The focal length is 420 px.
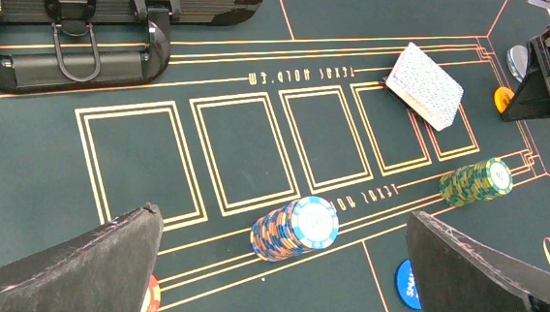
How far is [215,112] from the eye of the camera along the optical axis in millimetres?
380

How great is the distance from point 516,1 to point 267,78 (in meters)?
0.528

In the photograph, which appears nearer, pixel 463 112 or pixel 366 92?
pixel 366 92

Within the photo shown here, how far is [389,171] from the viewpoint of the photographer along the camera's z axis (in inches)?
17.53

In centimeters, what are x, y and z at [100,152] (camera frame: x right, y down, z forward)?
(-13.3, -0.2, 32.7)

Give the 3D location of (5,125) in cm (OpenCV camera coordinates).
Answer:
(-19.1, -2.1, 30.6)

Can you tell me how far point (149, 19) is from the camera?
1.100 ft

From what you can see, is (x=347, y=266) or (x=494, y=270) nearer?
(x=494, y=270)

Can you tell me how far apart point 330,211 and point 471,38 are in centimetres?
42.5

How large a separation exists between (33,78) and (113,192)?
98mm

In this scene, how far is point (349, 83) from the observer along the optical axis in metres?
0.462

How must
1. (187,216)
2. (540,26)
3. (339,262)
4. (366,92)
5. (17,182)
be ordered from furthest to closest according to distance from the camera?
1. (540,26)
2. (366,92)
3. (339,262)
4. (187,216)
5. (17,182)

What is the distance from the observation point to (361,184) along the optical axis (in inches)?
16.67

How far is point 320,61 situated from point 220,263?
24.1cm

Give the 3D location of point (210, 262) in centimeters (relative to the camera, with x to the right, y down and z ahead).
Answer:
(-5.1, 8.5, 33.4)

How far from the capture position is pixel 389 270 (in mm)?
403

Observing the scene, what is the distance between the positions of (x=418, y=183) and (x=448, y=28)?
0.255 metres

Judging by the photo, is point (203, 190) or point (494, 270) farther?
point (203, 190)

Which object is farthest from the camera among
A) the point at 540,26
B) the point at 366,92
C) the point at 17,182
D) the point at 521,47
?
the point at 540,26

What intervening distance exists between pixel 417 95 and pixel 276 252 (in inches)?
10.01

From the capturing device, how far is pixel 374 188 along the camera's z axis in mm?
429

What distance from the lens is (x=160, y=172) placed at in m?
0.341

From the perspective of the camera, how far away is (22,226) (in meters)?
0.289
